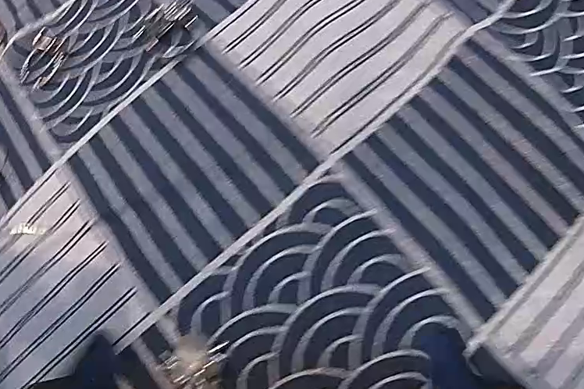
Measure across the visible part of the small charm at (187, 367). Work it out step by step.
Real size ≈ 1.7 cm
Edge pixels: (167, 360), (218, 378)
Size in the image = √((218 − 167)² + (378 − 360)²) = 54 px
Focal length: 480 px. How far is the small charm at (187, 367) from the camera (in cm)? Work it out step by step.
Depth = focal length × real size ÷ size in the image = 480 × 1.7 ÷ 54 = 15.1 cm
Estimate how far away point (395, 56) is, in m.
0.16
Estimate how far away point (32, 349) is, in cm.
15.4
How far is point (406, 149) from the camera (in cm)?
15.4
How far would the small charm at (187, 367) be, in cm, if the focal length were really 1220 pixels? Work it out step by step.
Depth = focal length × real size ÷ size in the image = 1220 × 1.7 ÷ 54 = 38.4 cm
